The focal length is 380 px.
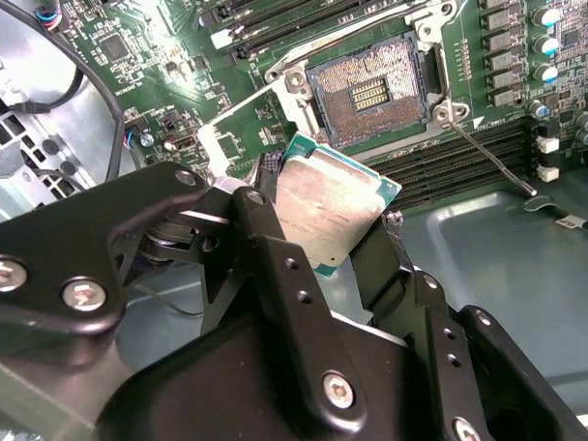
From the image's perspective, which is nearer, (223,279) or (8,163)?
(223,279)

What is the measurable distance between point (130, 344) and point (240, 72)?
0.644 feet

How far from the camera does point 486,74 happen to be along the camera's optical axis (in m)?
0.207

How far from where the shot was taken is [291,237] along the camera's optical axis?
0.154 m

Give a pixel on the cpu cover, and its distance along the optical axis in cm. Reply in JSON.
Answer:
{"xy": [296, 81], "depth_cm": 20.8}

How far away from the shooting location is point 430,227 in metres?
0.249

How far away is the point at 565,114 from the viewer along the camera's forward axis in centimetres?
21.8

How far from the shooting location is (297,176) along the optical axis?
0.140 metres

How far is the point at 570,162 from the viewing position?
0.776ft

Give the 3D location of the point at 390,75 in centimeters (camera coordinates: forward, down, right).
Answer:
(20.7, -7.8, 5.2)

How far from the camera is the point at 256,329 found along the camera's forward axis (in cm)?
7.8

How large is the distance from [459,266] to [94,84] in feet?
0.748

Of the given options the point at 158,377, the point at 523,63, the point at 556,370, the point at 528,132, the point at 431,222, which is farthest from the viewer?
the point at 431,222

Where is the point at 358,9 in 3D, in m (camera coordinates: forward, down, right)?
(0.189, -0.105, 0.032)

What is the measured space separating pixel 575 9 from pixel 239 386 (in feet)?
0.774

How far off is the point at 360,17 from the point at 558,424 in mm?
185

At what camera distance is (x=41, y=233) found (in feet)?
0.231

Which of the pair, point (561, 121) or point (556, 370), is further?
point (561, 121)
